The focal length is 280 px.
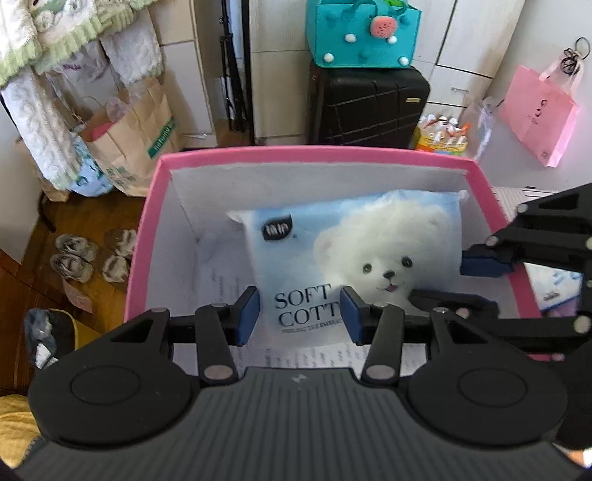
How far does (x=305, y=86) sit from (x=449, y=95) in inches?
24.47

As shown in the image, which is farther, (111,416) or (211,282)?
(211,282)

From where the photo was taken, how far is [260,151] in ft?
0.48

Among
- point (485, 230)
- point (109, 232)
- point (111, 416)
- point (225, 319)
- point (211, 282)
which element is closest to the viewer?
point (111, 416)

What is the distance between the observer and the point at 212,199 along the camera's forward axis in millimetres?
174

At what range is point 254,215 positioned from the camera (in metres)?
0.15

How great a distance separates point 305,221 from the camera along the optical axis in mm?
156

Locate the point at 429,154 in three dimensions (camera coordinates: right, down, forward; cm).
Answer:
(8.2, -4.6, 15.5)

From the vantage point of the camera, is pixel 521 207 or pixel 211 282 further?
pixel 211 282

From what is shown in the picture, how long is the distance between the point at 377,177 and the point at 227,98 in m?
1.14

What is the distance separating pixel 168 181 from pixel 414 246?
0.479 ft

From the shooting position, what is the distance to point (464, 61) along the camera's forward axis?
0.79 m

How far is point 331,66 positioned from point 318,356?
2.306ft

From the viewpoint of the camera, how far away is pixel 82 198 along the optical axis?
3.326ft

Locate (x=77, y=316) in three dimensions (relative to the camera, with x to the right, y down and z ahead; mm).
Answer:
(-802, 322, 728)

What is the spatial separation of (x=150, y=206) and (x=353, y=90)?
0.69 m

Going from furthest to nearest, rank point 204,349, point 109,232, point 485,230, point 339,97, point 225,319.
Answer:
point 109,232 > point 339,97 > point 485,230 > point 225,319 > point 204,349

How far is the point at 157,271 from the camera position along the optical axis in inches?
4.97

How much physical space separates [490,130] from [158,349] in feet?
4.23

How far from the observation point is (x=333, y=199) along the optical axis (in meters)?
0.18

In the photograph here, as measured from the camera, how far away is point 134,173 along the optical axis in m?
0.74

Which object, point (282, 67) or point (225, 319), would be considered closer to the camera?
point (225, 319)

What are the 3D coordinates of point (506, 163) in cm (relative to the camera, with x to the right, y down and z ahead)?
(87.1, -27.0, 88.8)
